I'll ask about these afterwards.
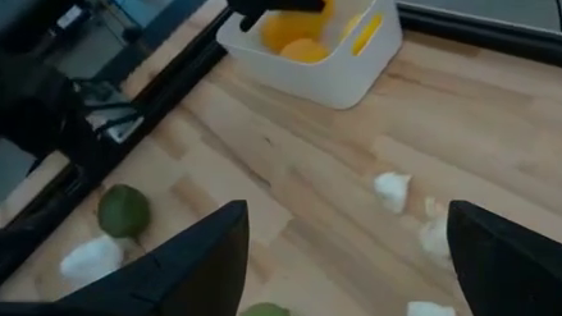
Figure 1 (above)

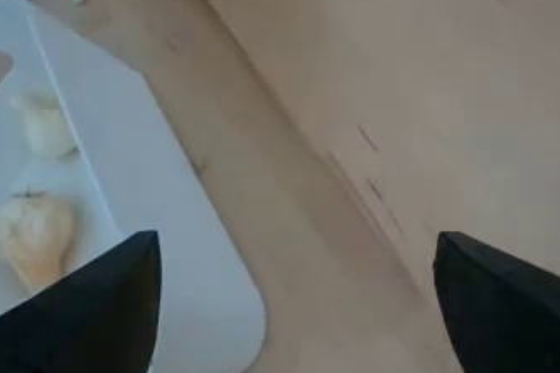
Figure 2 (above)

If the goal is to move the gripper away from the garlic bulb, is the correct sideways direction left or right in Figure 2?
right
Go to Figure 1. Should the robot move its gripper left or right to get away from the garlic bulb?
left
